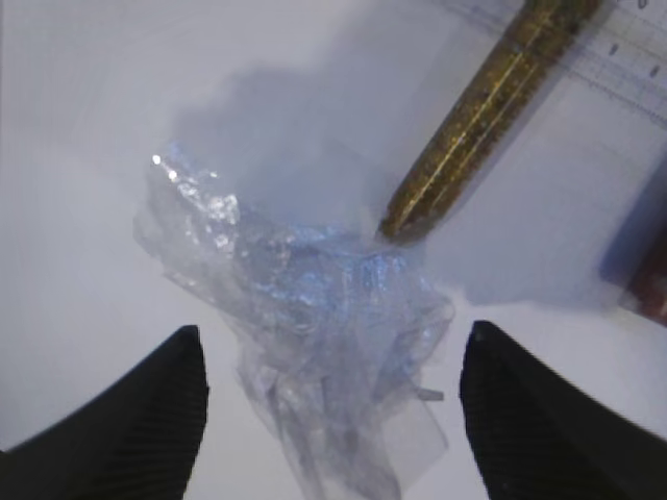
I'd like to know the distance between the plastic sheet at (302, 333) and the point at (619, 341). Use m. Answer: 0.091 m
From this vantage point, how far off is the point at (244, 107)? Use m. Answer: 0.143 m
Order the point at (270, 19) and the plastic sheet at (302, 333) by distance to the camera: which is closest? Answer: the point at (270, 19)
